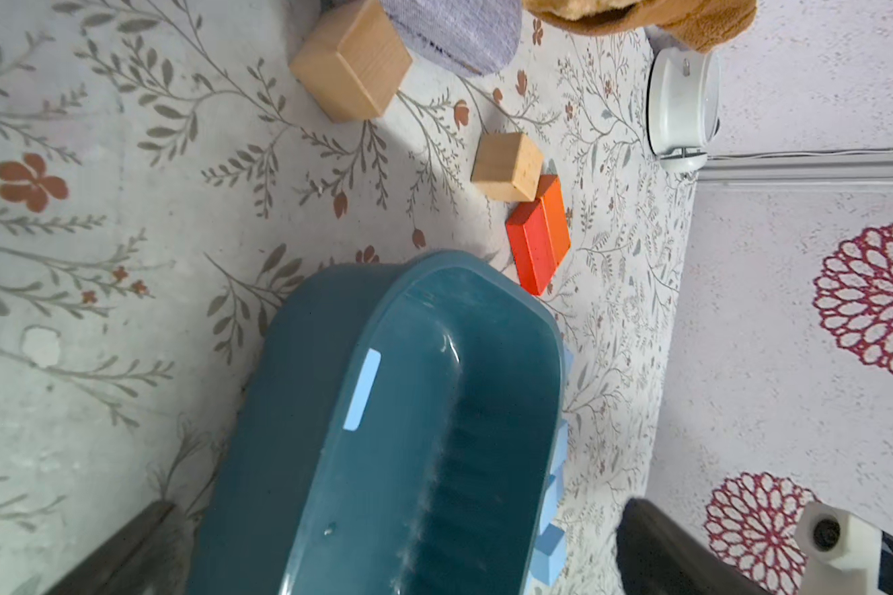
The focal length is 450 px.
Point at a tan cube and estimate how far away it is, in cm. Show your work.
Position in the image: (351, 62)
Endpoints: (314, 96), (395, 30)
Size in the image = sqrt((395 - 314)^2 + (96 - 30)^2) = 104 px
True size ≈ 3.9 cm
Depth = focal length * true size / size in the image = 450 * 3.9 / 104 = 16.9 cm
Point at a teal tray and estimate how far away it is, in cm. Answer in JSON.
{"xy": [364, 544], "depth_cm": 21.8}
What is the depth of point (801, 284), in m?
0.709
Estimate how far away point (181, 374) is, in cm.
15.5
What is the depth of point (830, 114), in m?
0.606
